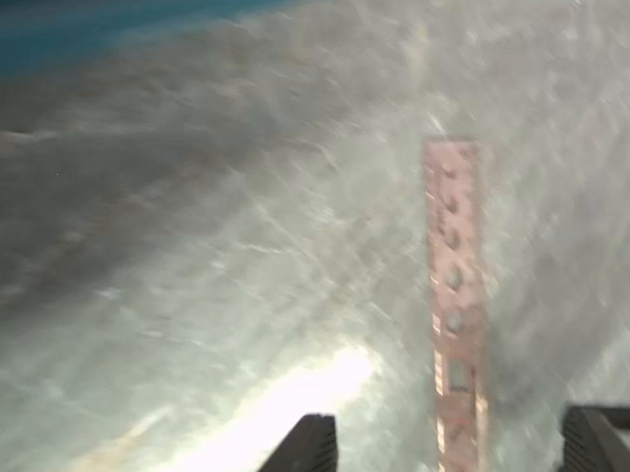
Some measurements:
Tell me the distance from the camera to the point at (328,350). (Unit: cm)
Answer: Approximately 17.4 centimetres.
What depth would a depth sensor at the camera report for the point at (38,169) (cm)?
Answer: It's roughly 13.4 centimetres from the lens.
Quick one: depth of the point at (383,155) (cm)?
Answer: 17.3 centimetres or so.
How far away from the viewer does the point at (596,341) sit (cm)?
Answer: About 25.5 centimetres.
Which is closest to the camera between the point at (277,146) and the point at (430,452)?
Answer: That would be the point at (277,146).
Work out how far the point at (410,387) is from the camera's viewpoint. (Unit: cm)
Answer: Estimated at 19.3 centimetres.
